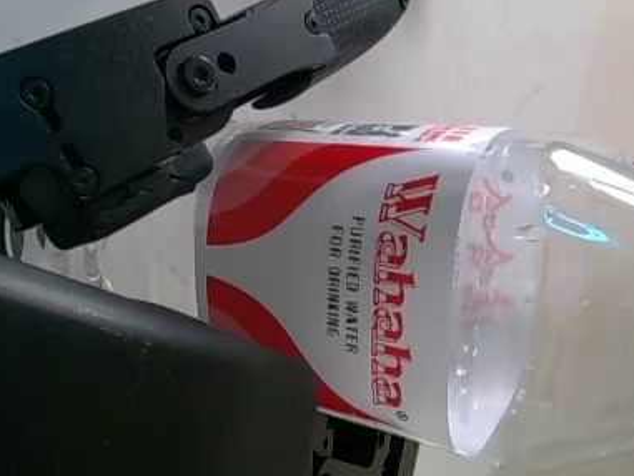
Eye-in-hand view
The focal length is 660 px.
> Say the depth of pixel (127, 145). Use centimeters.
8.4cm
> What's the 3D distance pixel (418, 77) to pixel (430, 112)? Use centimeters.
2.7cm
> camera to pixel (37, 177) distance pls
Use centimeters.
7.9cm
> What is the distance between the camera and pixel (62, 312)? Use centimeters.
5.9cm
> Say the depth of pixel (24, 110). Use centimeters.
7.5cm
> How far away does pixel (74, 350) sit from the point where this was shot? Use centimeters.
6.0cm
